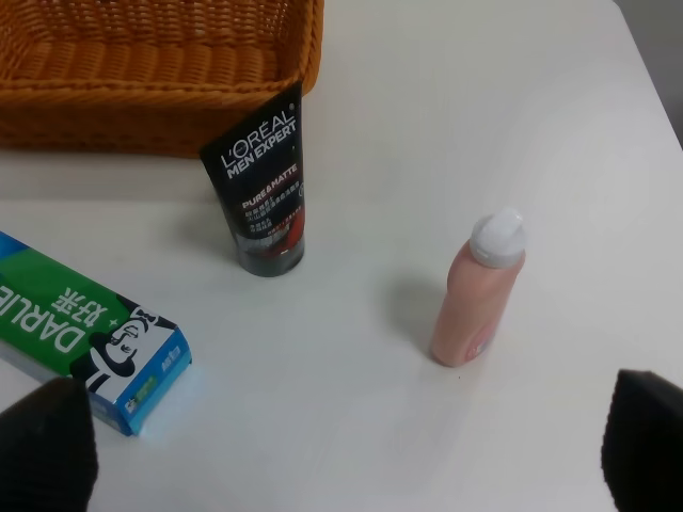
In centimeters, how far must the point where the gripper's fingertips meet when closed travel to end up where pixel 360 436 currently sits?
27.1

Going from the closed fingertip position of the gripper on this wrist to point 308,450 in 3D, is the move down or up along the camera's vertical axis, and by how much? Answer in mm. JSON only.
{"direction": "down", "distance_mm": 80}

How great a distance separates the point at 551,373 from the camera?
0.41 meters

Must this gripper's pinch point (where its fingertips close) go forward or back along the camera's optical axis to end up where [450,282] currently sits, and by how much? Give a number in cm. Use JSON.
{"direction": "forward", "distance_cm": 23.5}

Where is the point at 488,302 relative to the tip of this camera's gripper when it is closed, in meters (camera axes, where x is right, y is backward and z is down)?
(0.076, -0.230, -0.008)

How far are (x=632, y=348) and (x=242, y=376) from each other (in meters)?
0.25

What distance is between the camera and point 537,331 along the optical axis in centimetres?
42.3

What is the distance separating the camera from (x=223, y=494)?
36.0 cm

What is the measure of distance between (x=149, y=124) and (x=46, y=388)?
15.46 inches

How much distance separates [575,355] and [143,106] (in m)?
0.33

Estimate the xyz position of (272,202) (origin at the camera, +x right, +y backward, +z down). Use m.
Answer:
(-0.041, -0.395, -0.036)

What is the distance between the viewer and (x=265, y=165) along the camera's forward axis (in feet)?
1.24

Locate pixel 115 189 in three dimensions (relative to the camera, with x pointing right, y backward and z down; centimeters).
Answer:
(-17.1, -49.5, -5.4)

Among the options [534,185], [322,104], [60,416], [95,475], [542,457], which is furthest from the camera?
[322,104]

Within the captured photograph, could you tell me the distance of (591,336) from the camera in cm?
42.1

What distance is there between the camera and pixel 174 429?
0.38 meters

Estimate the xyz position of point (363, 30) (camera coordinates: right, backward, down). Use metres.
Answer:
(0.023, -0.618, -0.220)

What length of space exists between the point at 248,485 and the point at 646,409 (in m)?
0.29

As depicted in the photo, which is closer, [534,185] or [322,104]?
[534,185]

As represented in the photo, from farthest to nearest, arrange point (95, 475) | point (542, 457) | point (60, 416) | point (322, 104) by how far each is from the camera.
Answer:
point (322, 104)
point (542, 457)
point (95, 475)
point (60, 416)

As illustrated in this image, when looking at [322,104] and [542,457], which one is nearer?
[542,457]

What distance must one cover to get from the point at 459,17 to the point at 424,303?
335mm

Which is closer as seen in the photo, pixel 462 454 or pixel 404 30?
pixel 462 454

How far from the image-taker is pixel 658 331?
424 mm

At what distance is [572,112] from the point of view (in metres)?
0.55

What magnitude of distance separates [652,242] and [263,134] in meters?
0.29

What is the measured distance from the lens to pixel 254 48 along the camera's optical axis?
1.870ft
